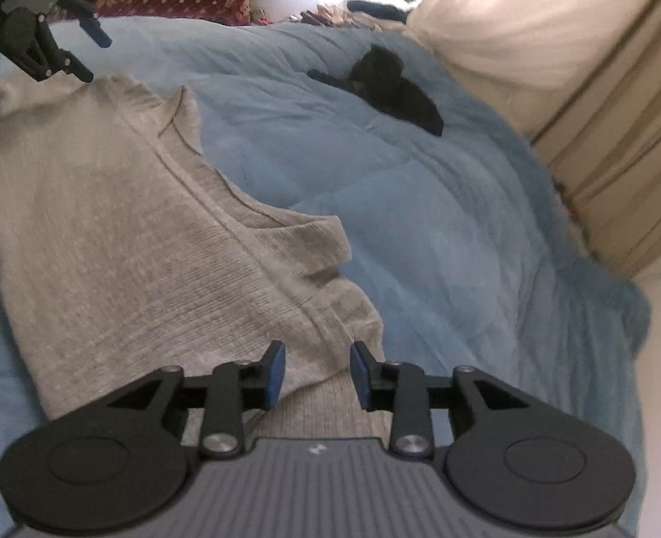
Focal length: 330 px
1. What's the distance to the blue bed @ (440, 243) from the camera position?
approx. 38.7 centimeters
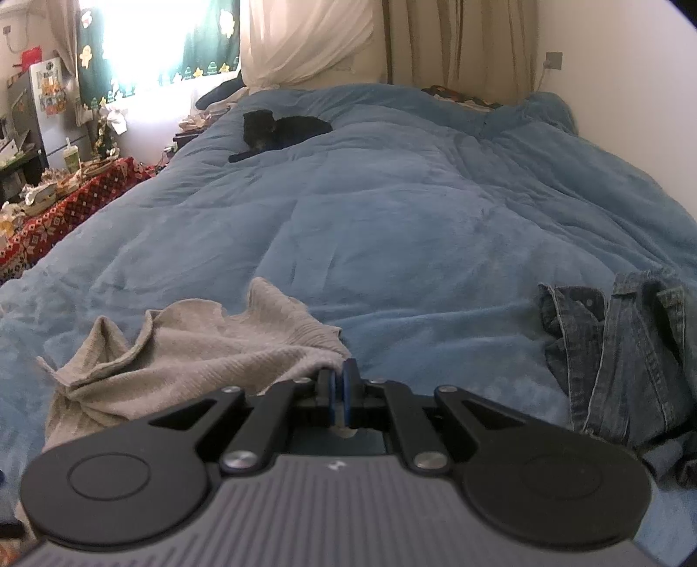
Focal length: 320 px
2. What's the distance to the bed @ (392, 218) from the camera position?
approx. 39.0 centimeters
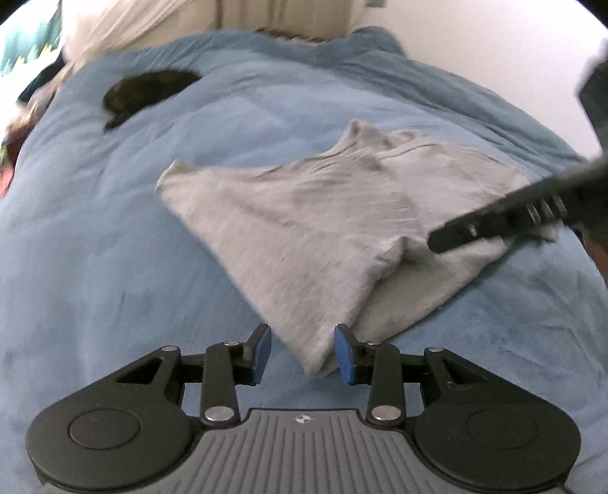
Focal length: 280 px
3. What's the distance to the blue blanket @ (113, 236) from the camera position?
approx. 24.3 centimeters
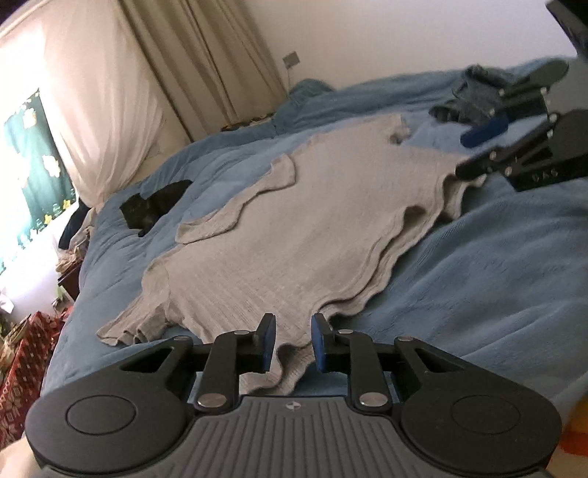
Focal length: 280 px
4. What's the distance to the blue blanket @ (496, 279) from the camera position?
approx. 13.7 centimeters
